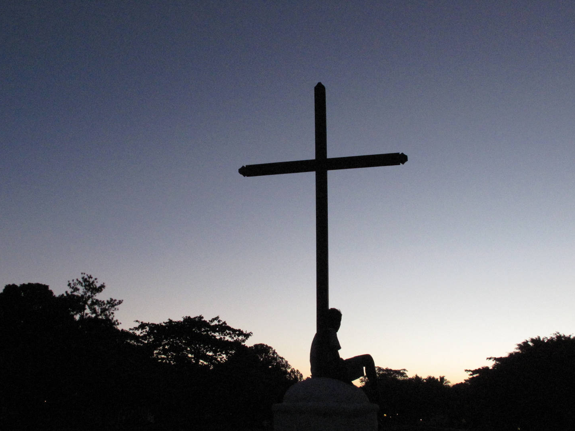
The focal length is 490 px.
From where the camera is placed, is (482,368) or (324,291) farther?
(482,368)

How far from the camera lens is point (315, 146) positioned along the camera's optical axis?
6.42 m

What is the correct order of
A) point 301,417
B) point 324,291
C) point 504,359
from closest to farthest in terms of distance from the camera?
point 301,417
point 324,291
point 504,359

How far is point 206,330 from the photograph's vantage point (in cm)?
4785

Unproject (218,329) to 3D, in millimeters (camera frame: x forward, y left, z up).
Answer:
(48114, 6683, -11097)

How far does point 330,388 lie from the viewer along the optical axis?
165 inches

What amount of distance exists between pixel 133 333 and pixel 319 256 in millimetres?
46157

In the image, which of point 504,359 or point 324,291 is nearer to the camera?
point 324,291

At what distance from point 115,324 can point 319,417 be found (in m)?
40.1

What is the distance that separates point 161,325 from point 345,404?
47180mm

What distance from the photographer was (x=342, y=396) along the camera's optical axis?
4.13 meters

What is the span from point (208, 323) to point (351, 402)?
4583cm

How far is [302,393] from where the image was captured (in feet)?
13.8

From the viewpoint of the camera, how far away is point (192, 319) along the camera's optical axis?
48.5 meters

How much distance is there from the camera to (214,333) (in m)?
47.9

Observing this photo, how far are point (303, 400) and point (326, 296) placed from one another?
1.49 metres

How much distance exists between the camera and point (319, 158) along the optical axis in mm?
6328

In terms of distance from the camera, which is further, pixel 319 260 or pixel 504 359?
pixel 504 359

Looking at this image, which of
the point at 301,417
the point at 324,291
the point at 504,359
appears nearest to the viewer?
the point at 301,417

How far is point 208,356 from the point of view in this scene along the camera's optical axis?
46998mm

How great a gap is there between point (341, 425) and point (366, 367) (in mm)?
930

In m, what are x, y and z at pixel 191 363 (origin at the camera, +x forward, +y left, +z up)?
(46.30, 8.93, -13.81)

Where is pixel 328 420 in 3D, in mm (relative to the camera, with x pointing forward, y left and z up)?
(3983, -333, -1657)
